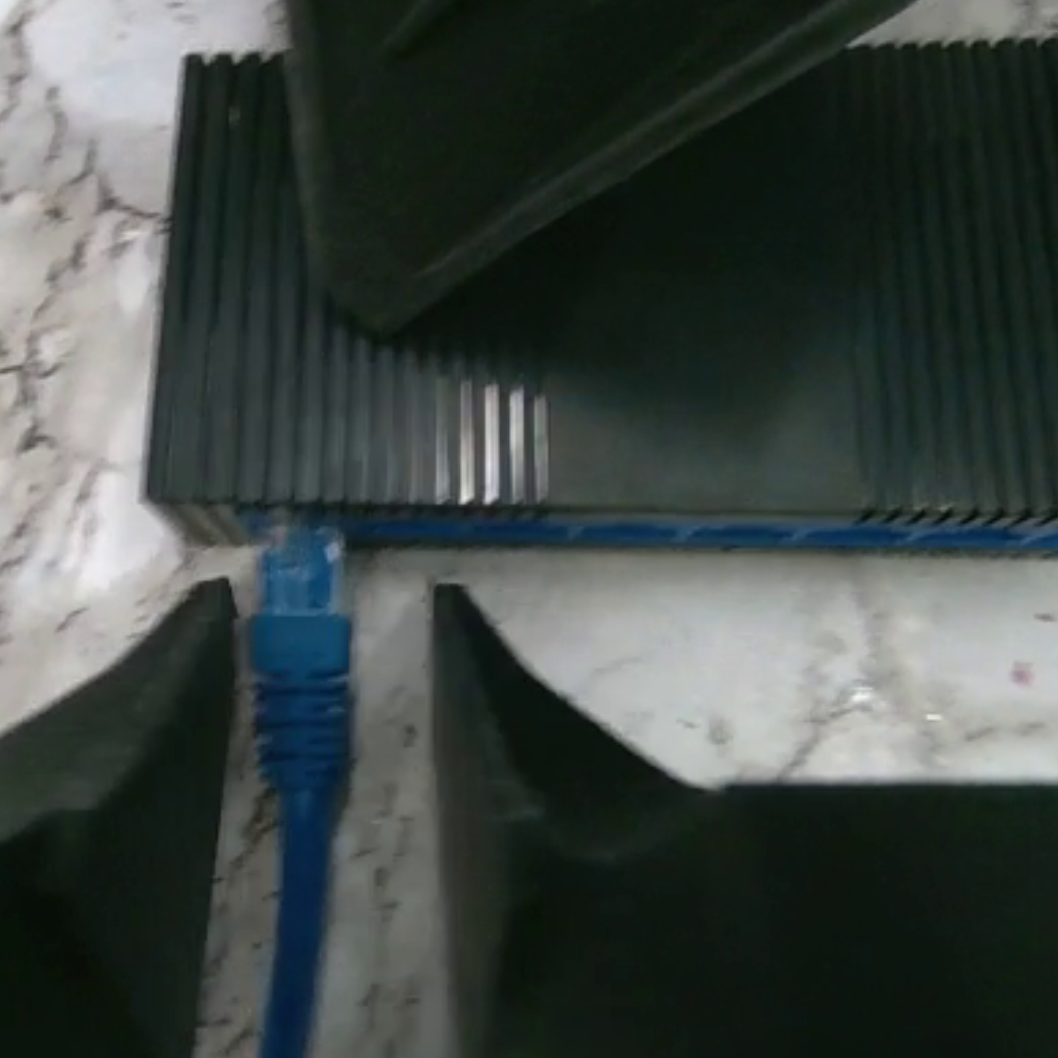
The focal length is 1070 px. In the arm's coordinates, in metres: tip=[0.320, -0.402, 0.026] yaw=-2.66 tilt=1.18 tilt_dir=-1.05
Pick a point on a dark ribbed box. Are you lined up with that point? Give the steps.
Dark ribbed box: at (920, 309)
Spot straight below the gripper: (331, 609)
Error right in the picture ≈ 0.076 m
Error up in the picture ≈ 0.031 m
Picture right, in the arm's axes = (cos(yaw), sin(yaw)) = (cos(-2.66), sin(-2.66)) = (-0.886, -0.463)
Picture up, in the arm's axes = (-sin(yaw), cos(yaw)) = (0.463, -0.886)
Move = error right × picture right + error up × picture up = 0.076 × (-0.886, -0.463) + 0.031 × (0.463, -0.886) = (-0.053, -0.063) m
Target = tip + move = (0.320, -0.402) + (-0.053, -0.063) = (0.267, -0.465) m
Distance to move = √((-0.053)² + (-0.063)²) = 0.082 m
Lined up (within 0.02 m)? 0.082 ≥ 0.02, so no
